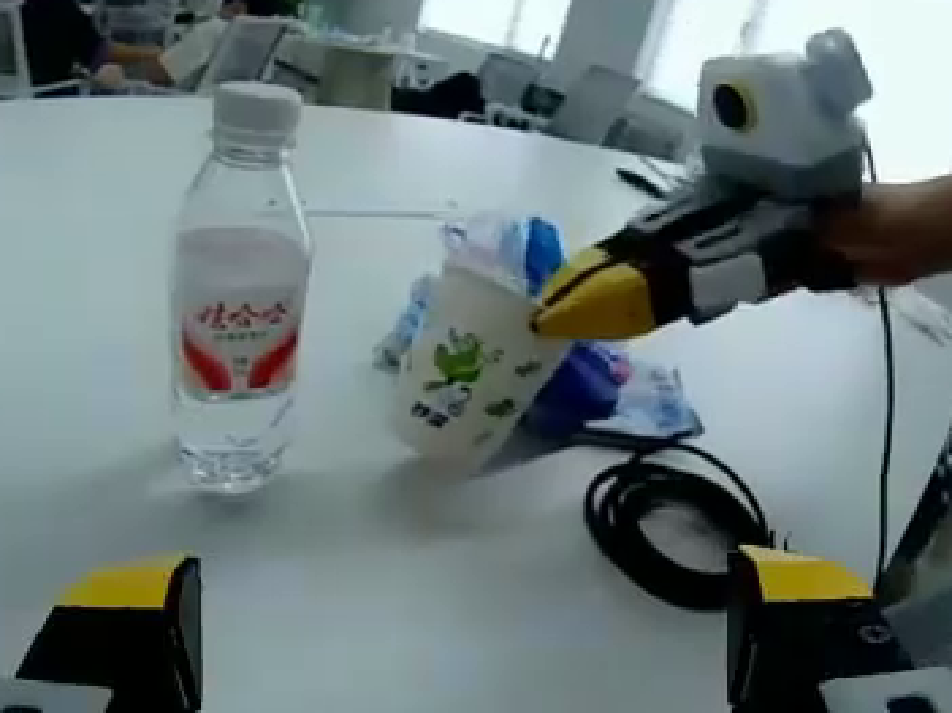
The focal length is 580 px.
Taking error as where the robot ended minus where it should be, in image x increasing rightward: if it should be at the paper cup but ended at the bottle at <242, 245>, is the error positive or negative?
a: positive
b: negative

b

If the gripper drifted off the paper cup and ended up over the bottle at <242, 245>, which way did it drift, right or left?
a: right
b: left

b

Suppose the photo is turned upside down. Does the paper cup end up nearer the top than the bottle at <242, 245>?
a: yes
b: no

a

